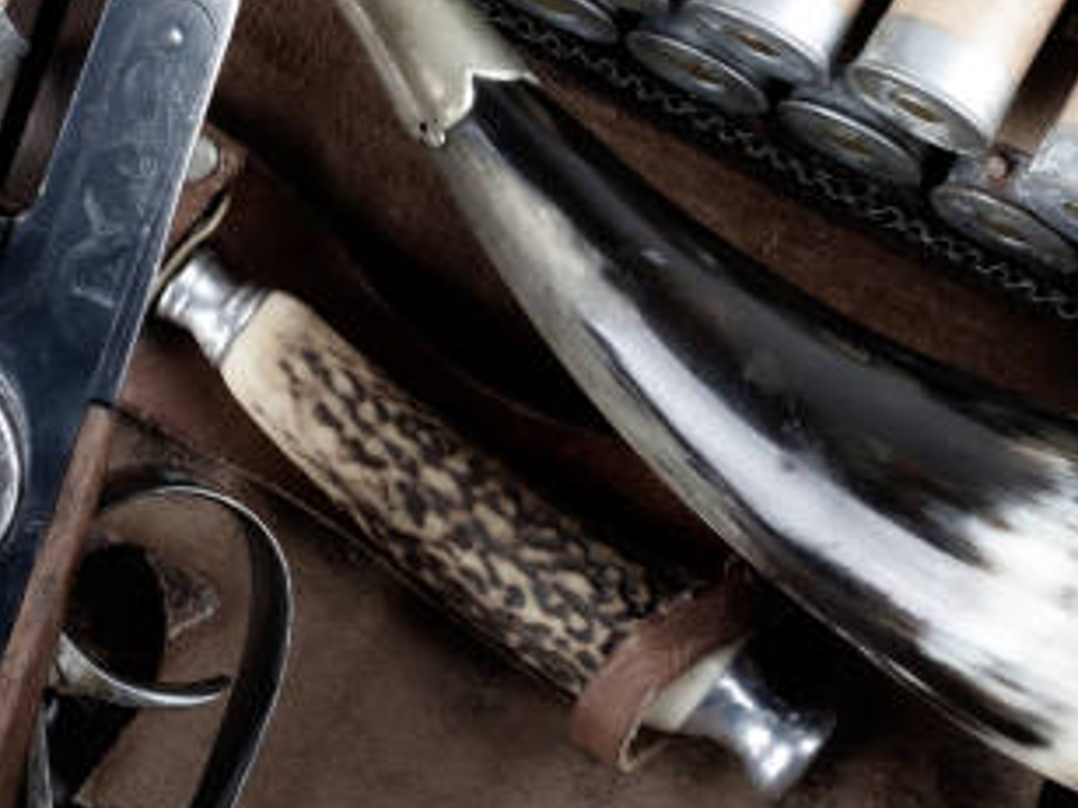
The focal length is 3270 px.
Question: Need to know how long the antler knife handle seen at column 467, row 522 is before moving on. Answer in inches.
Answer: My estimate is 4.4 inches.

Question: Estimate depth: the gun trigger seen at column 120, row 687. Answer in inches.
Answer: Approximately 17.1 inches.

